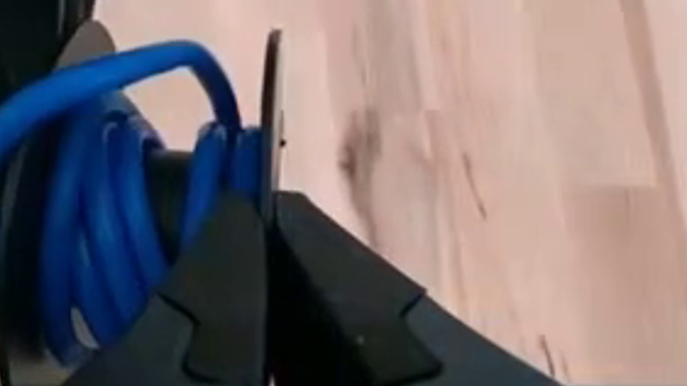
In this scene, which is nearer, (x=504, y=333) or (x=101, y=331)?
(x=101, y=331)

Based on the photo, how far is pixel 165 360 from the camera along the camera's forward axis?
6.2 centimetres

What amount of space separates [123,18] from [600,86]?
0.194 meters

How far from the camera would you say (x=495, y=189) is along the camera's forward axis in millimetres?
320

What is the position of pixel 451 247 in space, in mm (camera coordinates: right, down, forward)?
(37, 19, 309)

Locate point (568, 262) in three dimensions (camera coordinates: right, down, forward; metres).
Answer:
(0.081, 0.025, 0.322)

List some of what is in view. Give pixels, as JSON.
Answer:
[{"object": "cords", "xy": [103, 221]}]

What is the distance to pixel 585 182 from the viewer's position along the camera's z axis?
13.05 inches

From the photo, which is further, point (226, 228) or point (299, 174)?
point (299, 174)

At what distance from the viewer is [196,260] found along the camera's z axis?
3.19 inches

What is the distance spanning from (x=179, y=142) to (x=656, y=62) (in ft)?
0.665

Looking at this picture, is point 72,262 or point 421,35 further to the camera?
point 421,35

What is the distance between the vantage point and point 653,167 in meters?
0.342

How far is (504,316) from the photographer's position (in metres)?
0.310

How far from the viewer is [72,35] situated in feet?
0.384

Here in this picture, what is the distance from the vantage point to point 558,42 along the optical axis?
1.121 ft

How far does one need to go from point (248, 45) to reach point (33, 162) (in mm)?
200

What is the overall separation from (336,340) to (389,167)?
237mm
